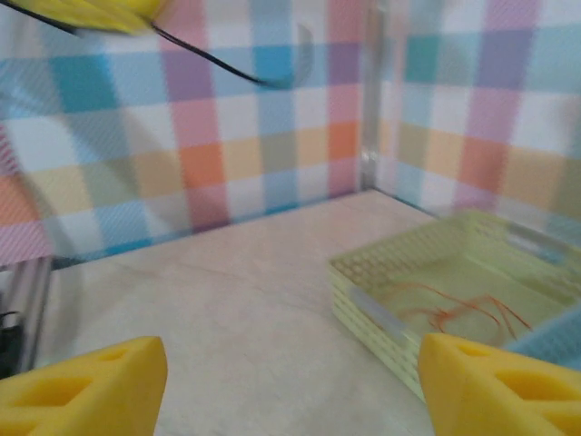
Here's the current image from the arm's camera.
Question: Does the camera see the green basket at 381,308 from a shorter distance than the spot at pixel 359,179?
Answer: yes

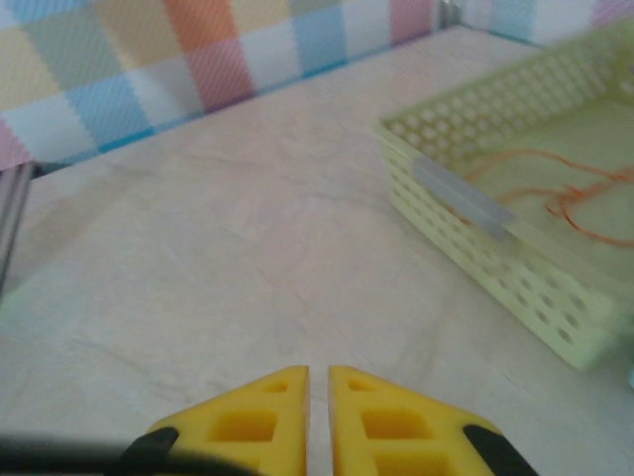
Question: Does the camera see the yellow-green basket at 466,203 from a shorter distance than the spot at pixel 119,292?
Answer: yes

